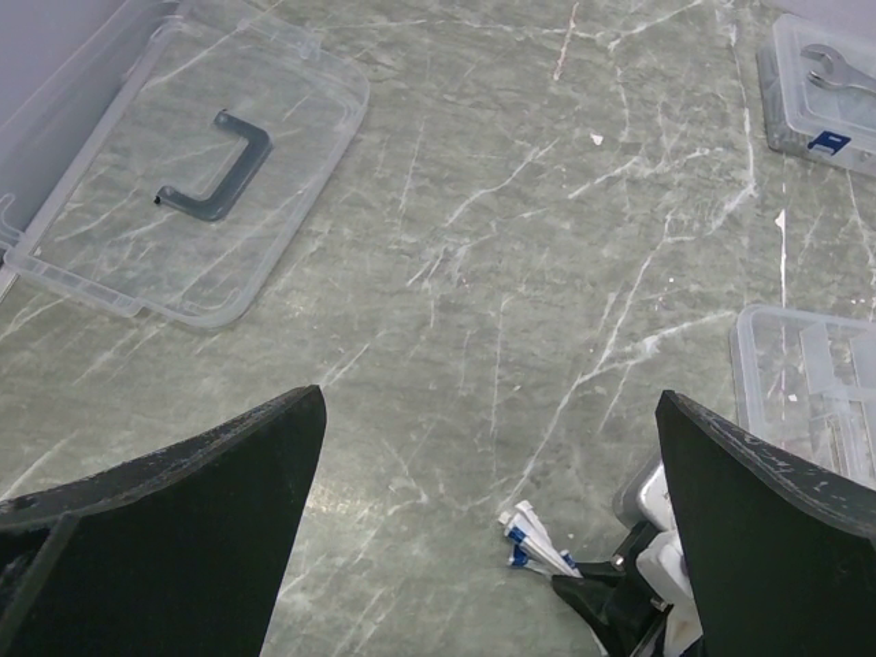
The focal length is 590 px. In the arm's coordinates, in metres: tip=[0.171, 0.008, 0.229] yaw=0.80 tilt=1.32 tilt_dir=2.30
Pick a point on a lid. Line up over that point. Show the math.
Lid: pixel (201, 55)
Spot straight below the gripper: (396, 509)
Error right in the picture ≈ -0.170 m
Error up in the picture ≈ 0.307 m
Picture right, in the arm's axes = (cos(yaw), sin(yaw)) = (cos(0.80), sin(0.80)) = (0.697, 0.717)
Picture up, in the arm's axes = (-sin(yaw), cos(yaw)) = (-0.717, 0.697)
Move = error right * picture right + error up * picture up = -0.170 * (0.697, 0.717) + 0.307 * (-0.717, 0.697) = (-0.339, 0.092) m
Target = tip + move = (0.171, 0.008) + (-0.339, 0.092) = (-0.168, 0.100) m
Length of the move = sqrt((-0.339)^2 + 0.092^2) = 0.351 m
Lined up already (within 0.02 m)? 0.351 >= 0.02, so no
